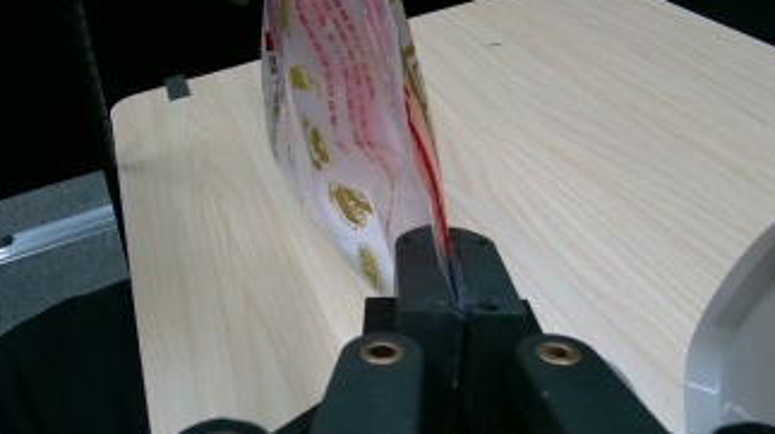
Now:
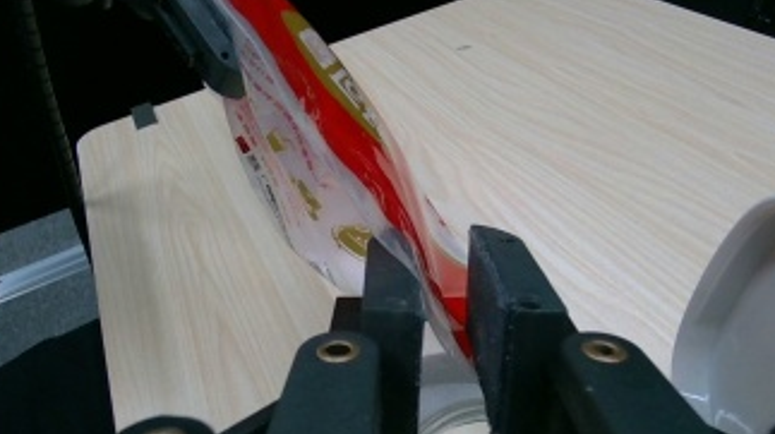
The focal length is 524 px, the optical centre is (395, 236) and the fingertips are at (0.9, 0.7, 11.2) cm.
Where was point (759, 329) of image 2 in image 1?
[772, 331]
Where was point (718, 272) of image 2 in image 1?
[738, 277]
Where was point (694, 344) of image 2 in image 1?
[709, 342]
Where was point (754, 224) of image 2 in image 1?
out of view
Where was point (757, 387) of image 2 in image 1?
[768, 385]
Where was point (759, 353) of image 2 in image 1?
[770, 353]
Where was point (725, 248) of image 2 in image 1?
[748, 255]
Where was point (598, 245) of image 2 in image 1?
[615, 248]
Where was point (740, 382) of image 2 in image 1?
[751, 379]
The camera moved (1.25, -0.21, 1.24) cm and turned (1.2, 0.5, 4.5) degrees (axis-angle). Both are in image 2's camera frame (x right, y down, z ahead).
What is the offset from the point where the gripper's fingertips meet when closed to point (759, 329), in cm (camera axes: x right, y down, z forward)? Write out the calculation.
In image 1: (772, 331)
Lens distortion: small
Without the rotation = (772, 331) rotated by (-1.2, -0.5, -4.5) degrees = (773, 312)
Parallax in y = 312 - 329 = -17 px
Pixels from centre = 312 - 236 = 76 px
Depth = (focal length * move down - pixels from centre * move ahead) / parallax = (524 * (-0.21) - 76 * 1.24) / (-17) = (-110.04 - 94.24) / (-17) = -204.28 / (-17) = 12.0 cm
Right of the camera = (x - centre x) * depth / focal length = (759 - 395) * 12.0 / 524 = 8.3 cm
Down from the camera = (y - centre y) * depth / focal length = (329 - 236) * 12.0 / 524 = 2.1 cm
Offset = (right, down, depth) - fingertips = (8.3, 2.1, 12.0) - (0.9, 0.7, 11.2) = (7.4, 1.4, 0.8) cm
Between the fingers? no
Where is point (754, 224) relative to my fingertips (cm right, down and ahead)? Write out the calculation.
In image 1: out of view, so can't triangulate
Depth by eye ≈ 10.7 cm
Right of the camera = (x - centre x) * depth / focal length = (754 - 395) * 10.7 / 524 = 7.3 cm
Down from the camera = (y - centre y) * depth / focal length = (224 - 236) * 10.7 / 524 = -0.2 cm
Offset = (right, down, depth) - fingertips = (7.3, -0.2, 10.7) - (0.9, 0.7, 11.2) = (6.4, -0.9, -0.5) cm
Between the fingers? no
